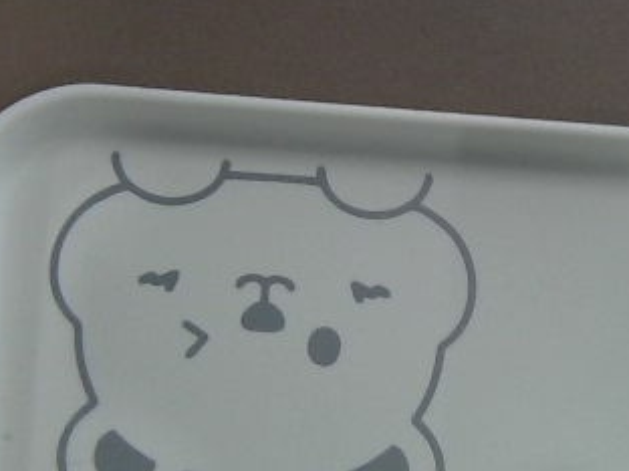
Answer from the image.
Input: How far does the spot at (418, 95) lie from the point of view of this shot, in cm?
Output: Around 23.1 cm.
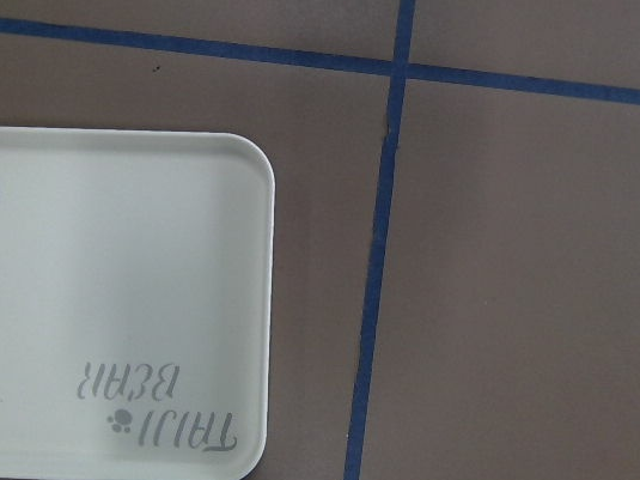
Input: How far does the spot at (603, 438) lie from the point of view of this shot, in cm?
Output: Around 36.3 cm.
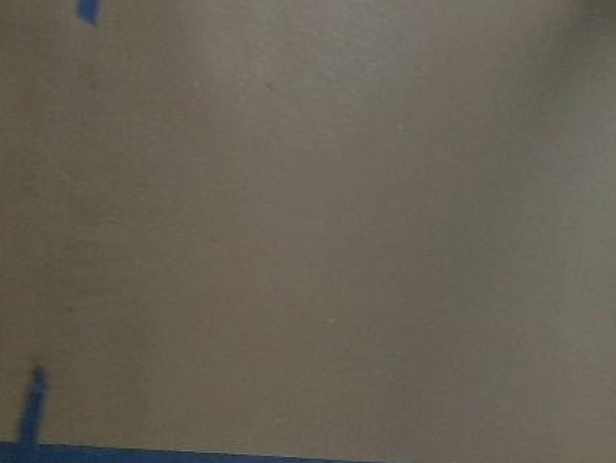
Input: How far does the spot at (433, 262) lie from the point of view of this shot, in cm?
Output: Around 40.4 cm.
